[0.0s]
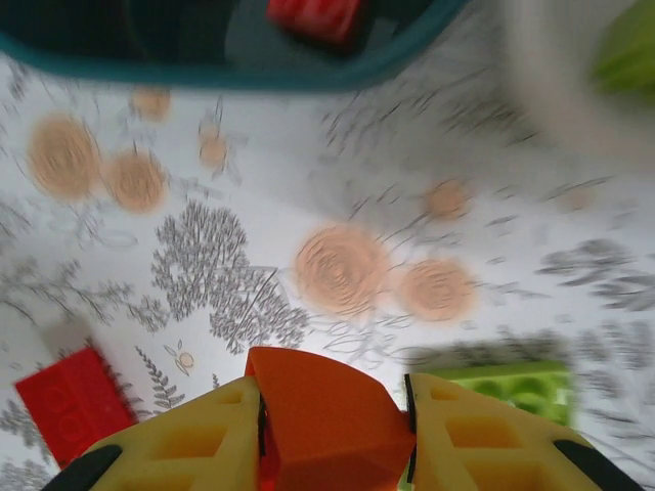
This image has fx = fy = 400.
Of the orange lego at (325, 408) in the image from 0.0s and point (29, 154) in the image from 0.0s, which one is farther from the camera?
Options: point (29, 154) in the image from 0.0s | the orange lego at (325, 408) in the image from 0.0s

point (29, 154) in the image from 0.0s

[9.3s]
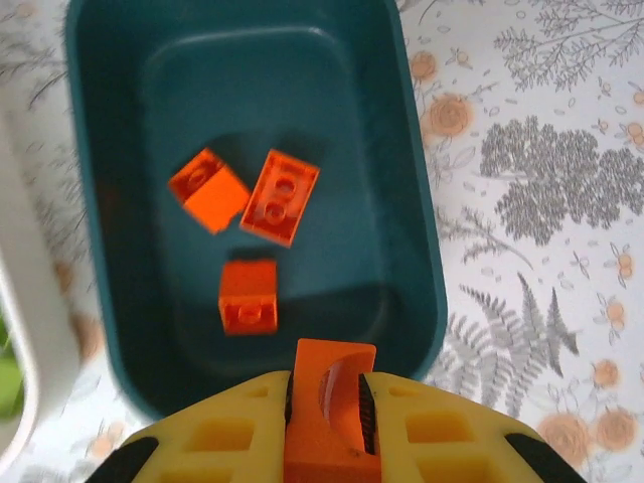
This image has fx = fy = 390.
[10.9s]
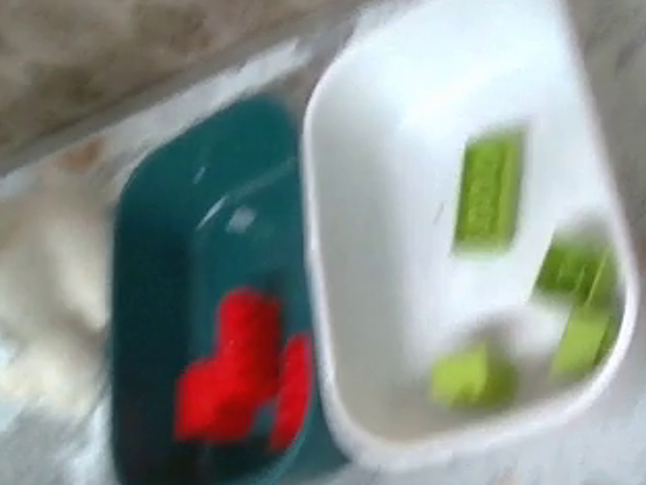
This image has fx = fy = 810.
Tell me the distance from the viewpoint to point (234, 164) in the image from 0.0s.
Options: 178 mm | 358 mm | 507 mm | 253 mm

178 mm

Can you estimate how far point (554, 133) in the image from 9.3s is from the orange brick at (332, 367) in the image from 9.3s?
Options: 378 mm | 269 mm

269 mm

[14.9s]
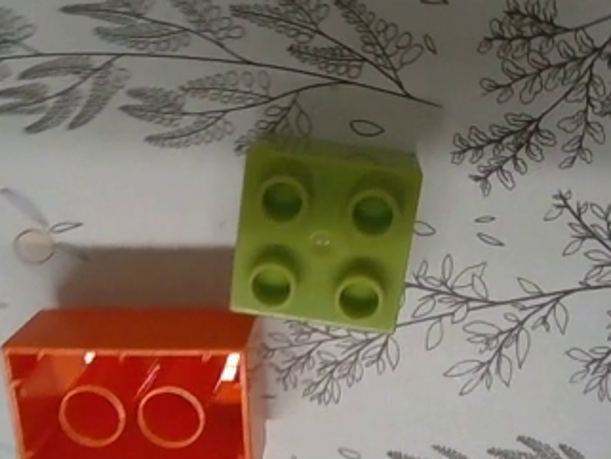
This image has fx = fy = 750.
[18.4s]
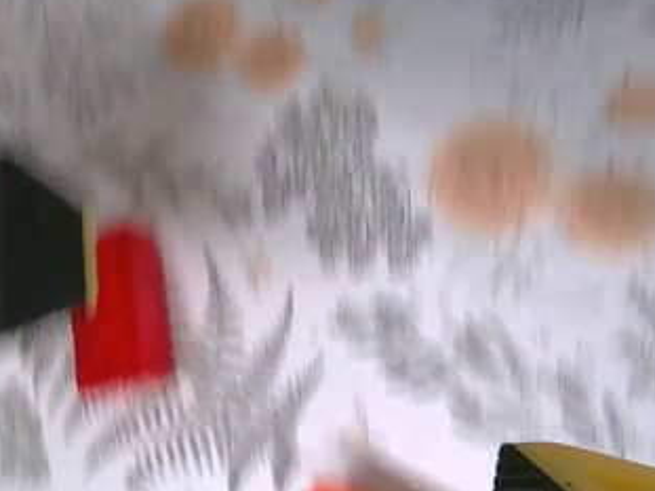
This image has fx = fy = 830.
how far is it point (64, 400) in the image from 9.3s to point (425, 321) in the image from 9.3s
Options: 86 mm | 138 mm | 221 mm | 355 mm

221 mm

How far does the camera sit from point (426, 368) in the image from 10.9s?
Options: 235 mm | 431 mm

431 mm

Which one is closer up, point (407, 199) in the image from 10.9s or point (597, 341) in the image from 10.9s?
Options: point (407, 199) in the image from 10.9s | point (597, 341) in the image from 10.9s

point (597, 341) in the image from 10.9s

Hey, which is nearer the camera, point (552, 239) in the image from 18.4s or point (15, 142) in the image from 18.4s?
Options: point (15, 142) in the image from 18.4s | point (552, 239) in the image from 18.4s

point (552, 239) in the image from 18.4s

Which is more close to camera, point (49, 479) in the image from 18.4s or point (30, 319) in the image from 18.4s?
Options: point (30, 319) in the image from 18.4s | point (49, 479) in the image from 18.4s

point (30, 319) in the image from 18.4s

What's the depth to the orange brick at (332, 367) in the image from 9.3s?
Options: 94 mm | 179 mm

94 mm

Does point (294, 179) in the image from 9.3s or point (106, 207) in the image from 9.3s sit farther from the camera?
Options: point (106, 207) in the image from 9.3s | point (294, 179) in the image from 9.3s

point (294, 179) in the image from 9.3s

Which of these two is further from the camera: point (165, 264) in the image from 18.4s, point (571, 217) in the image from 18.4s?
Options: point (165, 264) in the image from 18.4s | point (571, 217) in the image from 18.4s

point (165, 264) in the image from 18.4s

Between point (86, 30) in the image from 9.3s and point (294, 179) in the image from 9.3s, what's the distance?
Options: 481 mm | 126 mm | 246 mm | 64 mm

126 mm

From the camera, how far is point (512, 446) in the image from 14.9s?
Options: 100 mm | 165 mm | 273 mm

165 mm

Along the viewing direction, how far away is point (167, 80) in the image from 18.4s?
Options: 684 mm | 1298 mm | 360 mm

360 mm

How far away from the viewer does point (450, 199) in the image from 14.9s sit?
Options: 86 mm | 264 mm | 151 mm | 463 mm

151 mm

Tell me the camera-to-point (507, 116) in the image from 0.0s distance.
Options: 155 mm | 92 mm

155 mm

